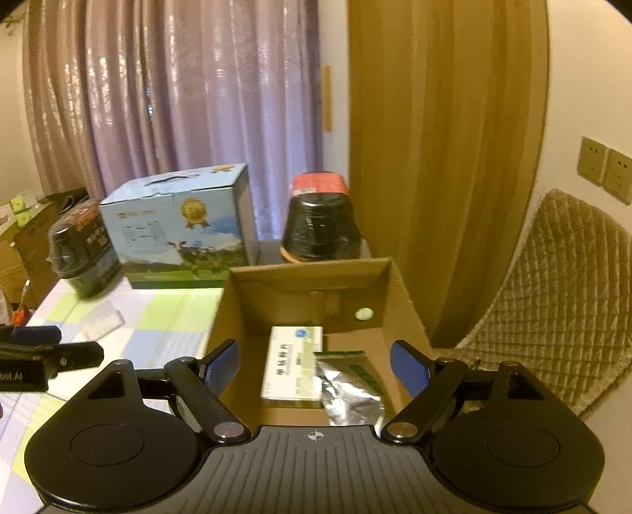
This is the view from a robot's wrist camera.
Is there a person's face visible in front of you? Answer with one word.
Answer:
No
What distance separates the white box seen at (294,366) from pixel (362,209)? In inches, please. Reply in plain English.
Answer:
Roughly 15.0 inches in a straight line.
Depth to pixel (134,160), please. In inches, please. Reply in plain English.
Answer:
It's roughly 45.2 inches from the lens.
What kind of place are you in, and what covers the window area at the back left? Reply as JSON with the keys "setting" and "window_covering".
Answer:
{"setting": "indoor room", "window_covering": "curtain"}
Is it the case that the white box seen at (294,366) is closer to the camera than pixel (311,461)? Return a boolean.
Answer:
false
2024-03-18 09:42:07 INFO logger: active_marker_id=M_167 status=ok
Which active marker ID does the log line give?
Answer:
The marker ID is M_167.
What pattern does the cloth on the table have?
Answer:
The cloth has a checked pattern in pale colours such as green, white and blue.
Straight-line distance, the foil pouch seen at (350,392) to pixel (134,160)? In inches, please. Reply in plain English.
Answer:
approx 55.5 inches
